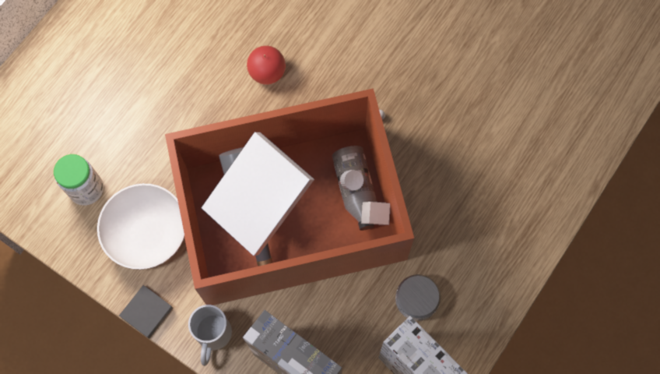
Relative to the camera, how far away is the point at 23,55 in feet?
6.427

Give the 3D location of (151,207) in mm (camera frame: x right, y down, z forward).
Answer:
(-356, 41, 1844)

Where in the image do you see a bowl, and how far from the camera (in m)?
(141, 227), 1.837 m

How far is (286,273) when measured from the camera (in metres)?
1.679

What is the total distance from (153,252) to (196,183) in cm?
16.2

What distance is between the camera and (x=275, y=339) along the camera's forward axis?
1550 mm

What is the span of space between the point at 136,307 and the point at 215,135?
364 millimetres

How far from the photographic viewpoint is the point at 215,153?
183.5 centimetres

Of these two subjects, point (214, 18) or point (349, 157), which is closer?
point (349, 157)

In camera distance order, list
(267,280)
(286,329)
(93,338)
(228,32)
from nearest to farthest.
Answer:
(286,329)
(267,280)
(228,32)
(93,338)

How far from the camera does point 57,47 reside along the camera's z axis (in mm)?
1964

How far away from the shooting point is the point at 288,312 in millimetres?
1787

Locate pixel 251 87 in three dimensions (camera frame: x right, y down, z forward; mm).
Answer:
(-165, -207, 1933)

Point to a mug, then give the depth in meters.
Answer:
(209, 329), 1.774 meters

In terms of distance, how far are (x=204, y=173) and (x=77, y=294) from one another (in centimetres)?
83.5

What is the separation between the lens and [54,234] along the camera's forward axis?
183.8cm

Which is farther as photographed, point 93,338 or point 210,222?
point 93,338

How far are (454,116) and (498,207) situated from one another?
212 millimetres

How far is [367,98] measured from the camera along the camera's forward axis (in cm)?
175.1
